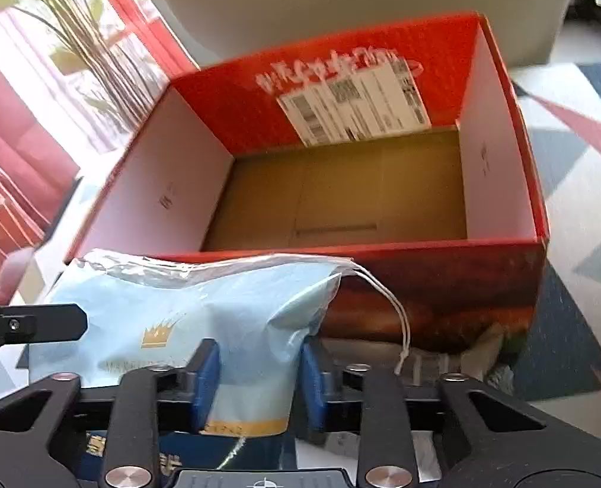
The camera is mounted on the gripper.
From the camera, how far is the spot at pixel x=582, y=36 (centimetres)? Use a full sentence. The range from the camera to the spot at pixel x=582, y=36 is 116.0 centimetres.
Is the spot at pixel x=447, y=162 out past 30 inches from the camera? no
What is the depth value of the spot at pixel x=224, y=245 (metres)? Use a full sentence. The distance from the camera to the spot at pixel x=224, y=245 is 0.416 metres.
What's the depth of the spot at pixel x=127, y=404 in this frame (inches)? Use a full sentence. The camera sees the spot at pixel x=127, y=404 at a depth of 3.0 inches.
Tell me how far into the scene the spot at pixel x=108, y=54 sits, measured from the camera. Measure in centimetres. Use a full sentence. The distance between the lens and the spot at pixel x=108, y=54 is 70.0 centimetres.
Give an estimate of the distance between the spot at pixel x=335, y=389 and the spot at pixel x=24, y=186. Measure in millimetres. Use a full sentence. The distance from the spot at pixel x=335, y=389 to the spot at pixel x=24, y=186 is 640 millimetres.
